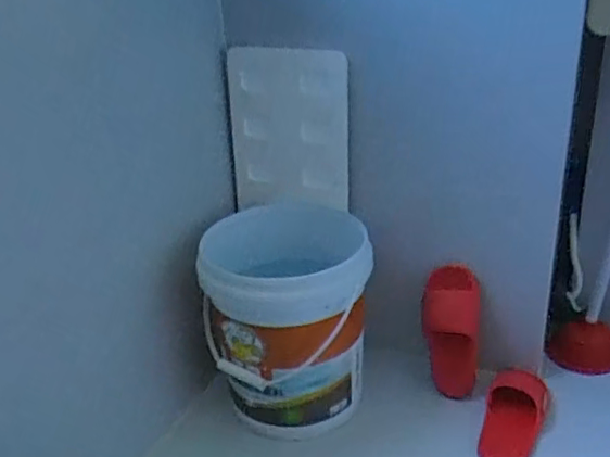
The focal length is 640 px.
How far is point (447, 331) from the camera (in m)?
1.224
